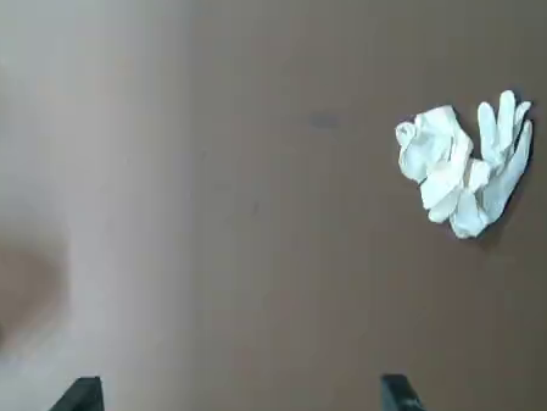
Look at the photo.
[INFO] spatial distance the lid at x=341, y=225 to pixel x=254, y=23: not in the image
[INFO] distance from camera to pixel x=452, y=378: 61.7 centimeters
[INFO] distance camera to the gloves: 59.4 centimeters
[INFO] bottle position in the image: no bottle in view
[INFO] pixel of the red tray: not in this picture
